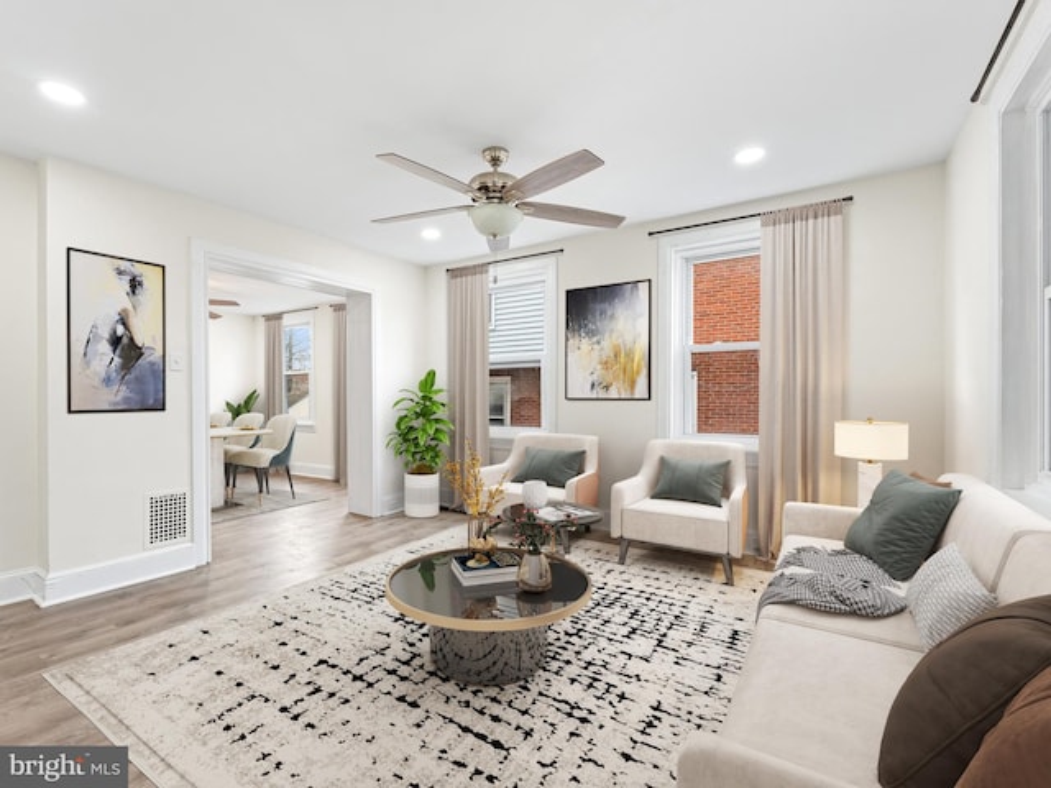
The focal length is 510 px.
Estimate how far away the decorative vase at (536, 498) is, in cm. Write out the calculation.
Endpoints: (535, 480), (535, 512)
True size ≈ 21.9 cm
Size in pixels = 512 - 480 = 32 px
Distance = focal length · true size / size in pixels = 510 · 21.9 / 32 = 349.0 cm
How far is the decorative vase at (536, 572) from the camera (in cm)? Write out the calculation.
Endpoints: (534, 552), (534, 593)
True size ≈ 17.9 cm
Size in pixels = 593 - 552 = 41 px
Distance = focal length · true size / size in pixels = 510 · 17.9 / 41 = 222.7 cm
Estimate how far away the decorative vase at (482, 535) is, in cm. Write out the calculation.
Endpoints: (481, 514), (481, 552)
True size ≈ 18.6 cm
Size in pixels = 552 - 514 = 38 px
Distance = focal length · true size / size in pixels = 510 · 18.6 / 38 = 249.6 cm
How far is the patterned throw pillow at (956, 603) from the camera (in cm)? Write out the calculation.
Endpoints: (921, 641), (993, 593)
True size ≈ 26.8 cm
Size in pixels = √((993 - 921)² + (641 - 593)²) = 87 px
Distance = focal length · true size / size in pixels = 510 · 26.8 / 87 = 157.1 cm
